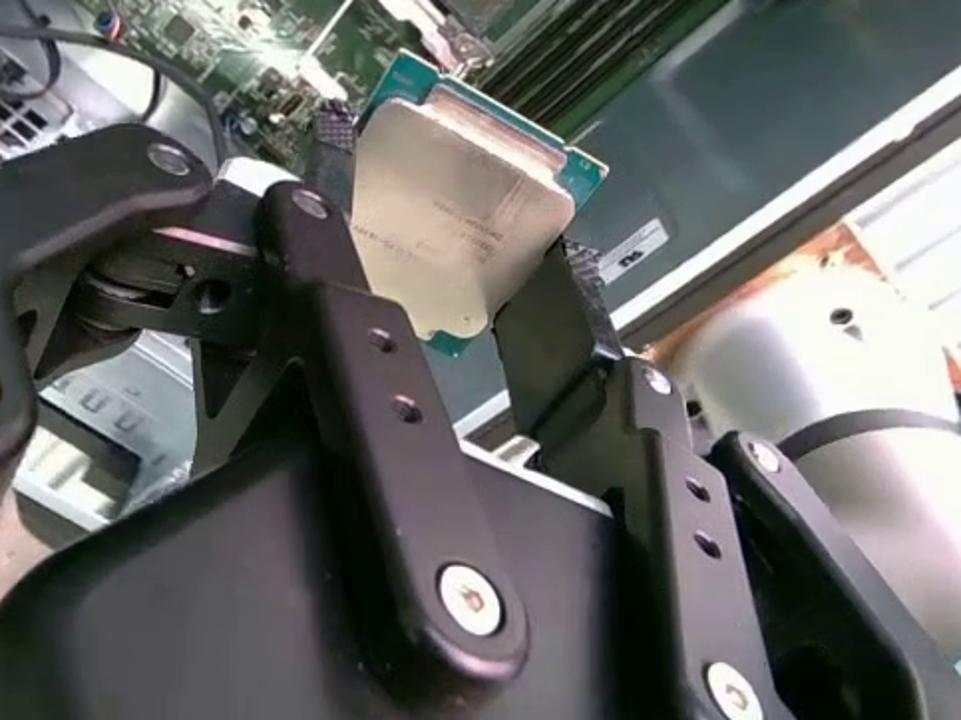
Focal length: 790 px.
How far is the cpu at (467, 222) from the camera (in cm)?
15.1
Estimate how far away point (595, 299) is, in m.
0.14
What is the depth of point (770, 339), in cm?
41.4
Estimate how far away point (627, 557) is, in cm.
8.5
